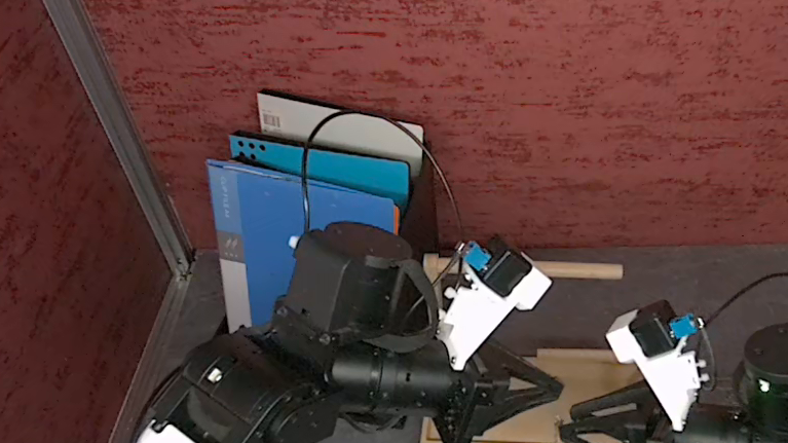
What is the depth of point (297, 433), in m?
0.436
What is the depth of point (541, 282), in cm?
51.9
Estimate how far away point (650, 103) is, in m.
1.046
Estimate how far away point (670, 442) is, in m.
0.559
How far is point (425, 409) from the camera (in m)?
0.525
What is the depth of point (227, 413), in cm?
42.1
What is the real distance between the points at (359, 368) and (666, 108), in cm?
72.5
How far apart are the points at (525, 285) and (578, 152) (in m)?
0.641
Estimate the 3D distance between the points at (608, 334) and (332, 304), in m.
0.217
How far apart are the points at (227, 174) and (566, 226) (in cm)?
54.9
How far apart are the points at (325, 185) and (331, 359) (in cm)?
47.7
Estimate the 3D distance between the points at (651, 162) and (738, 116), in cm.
13.8
